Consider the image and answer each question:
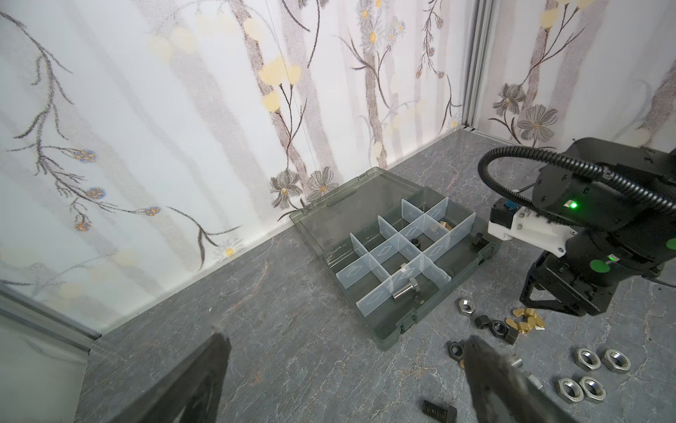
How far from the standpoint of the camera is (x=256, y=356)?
397mm

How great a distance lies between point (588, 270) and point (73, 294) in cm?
81.6

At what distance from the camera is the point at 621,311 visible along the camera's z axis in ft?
1.176

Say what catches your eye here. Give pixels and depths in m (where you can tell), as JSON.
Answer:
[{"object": "silver screw", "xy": [404, 288], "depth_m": 0.422}, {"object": "black nut", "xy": [415, 241]}, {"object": "brass wing nut", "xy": [445, 225]}]

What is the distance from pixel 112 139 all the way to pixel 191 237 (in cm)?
22.1

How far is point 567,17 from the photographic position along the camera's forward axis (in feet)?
1.807

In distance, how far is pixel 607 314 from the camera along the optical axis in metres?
0.359

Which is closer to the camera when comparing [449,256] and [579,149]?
[579,149]

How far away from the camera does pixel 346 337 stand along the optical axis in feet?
1.300

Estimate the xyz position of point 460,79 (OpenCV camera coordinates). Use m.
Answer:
(0.404, -0.421, 0.816)

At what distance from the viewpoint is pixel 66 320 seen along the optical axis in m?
0.459

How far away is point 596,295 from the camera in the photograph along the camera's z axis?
0.253 m

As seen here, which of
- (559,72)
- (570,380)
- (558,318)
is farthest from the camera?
(559,72)

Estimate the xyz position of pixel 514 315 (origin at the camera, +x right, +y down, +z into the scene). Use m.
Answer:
(0.275, 0.161, 0.379)

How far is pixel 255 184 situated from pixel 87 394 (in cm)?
45.4

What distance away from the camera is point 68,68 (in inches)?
13.43

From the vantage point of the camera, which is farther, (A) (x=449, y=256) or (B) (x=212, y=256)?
(B) (x=212, y=256)

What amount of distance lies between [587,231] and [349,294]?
34.0 centimetres
